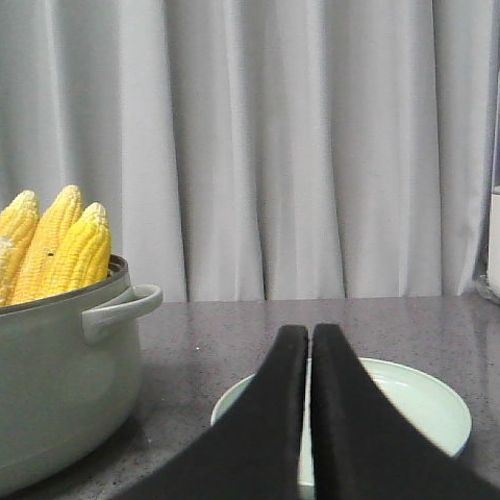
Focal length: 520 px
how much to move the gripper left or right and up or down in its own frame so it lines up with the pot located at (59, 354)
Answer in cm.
Left 16.4 centimetres; down 12.9 centimetres
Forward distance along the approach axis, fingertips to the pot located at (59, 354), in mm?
196 millimetres
